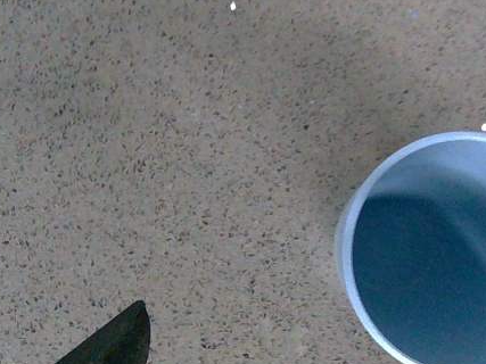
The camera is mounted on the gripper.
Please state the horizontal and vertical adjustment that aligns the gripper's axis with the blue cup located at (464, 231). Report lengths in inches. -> 3.0 inches right, 1.7 inches down
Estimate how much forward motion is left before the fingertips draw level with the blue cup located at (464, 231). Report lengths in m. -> 0.109 metres
